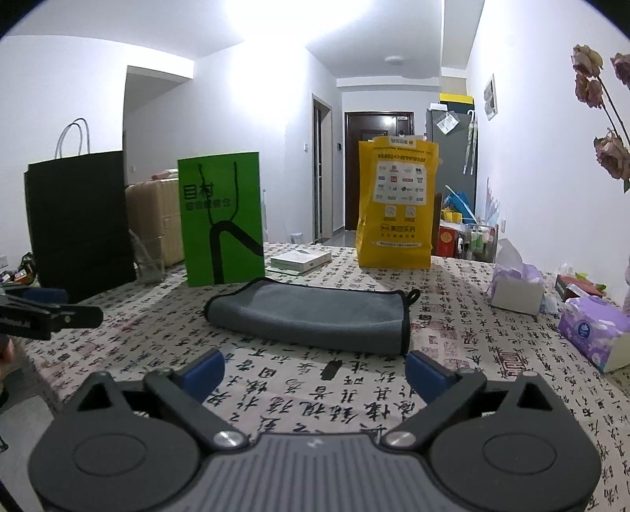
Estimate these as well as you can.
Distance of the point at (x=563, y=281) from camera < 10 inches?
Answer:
No
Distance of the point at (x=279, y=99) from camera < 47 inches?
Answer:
No
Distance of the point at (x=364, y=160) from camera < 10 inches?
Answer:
No
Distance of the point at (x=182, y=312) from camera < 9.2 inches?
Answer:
No
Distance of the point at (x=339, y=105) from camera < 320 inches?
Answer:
Yes
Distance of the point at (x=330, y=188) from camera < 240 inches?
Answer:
Yes
